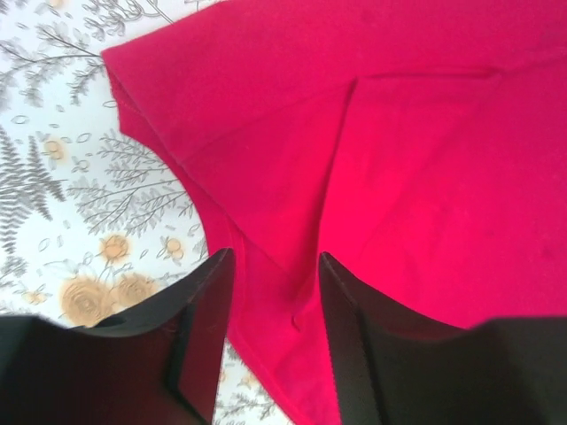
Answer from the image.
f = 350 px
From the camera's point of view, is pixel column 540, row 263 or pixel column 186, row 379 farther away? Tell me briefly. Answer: Pixel column 540, row 263, by depth.
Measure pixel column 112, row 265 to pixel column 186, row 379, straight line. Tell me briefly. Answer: I get 22.2 cm.
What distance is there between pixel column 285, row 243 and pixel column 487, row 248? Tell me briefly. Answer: I'd say 15.0 cm.
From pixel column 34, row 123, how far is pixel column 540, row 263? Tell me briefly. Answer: Straight line: 38.0 cm.
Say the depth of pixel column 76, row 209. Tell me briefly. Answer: The camera is 25.5 cm from pixel column 76, row 209.
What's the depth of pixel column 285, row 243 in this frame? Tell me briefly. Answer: It's roughly 25.5 cm from the lens.
